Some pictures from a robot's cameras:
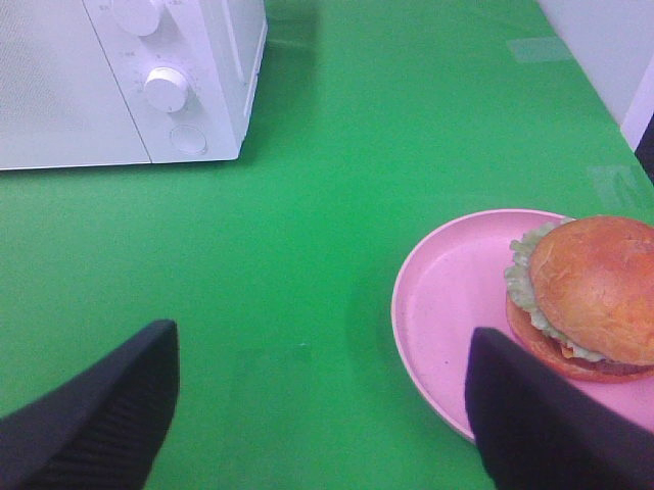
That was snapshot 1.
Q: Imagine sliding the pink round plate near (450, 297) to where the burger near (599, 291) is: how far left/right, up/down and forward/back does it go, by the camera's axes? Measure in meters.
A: 0.056 to the right, 0.020 up and 0.114 back
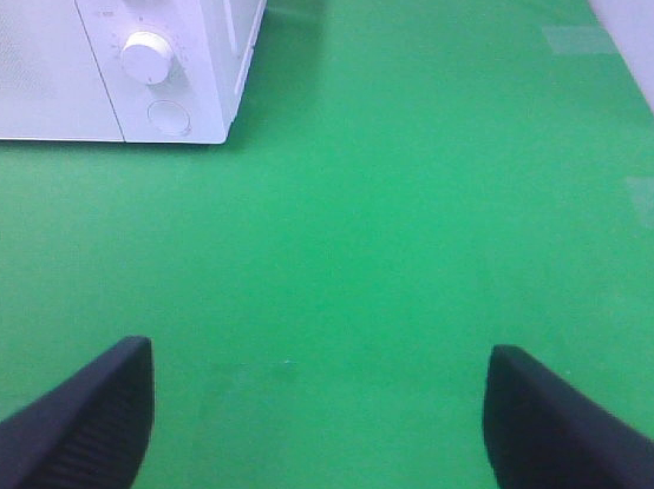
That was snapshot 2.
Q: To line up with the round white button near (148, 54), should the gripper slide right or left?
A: left
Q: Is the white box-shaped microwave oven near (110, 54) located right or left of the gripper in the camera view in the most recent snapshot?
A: left
